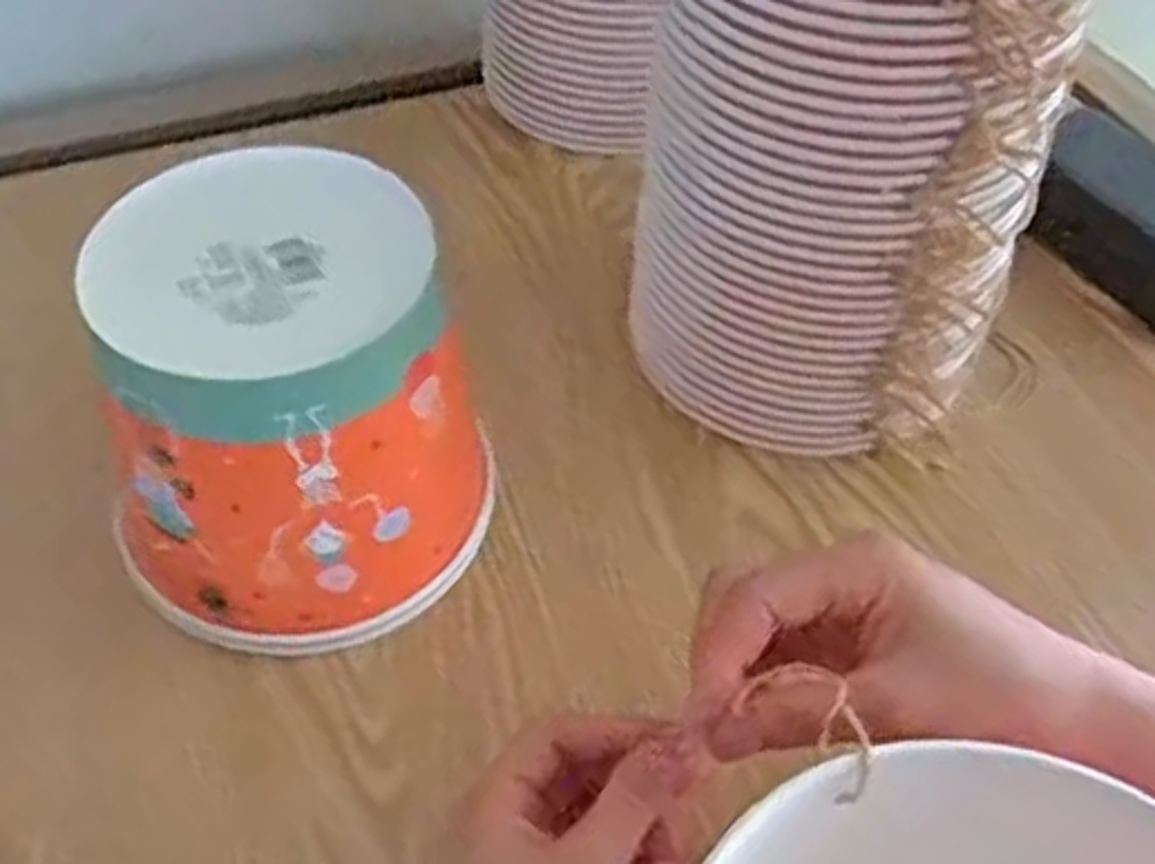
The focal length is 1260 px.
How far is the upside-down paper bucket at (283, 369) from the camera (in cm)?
50.9
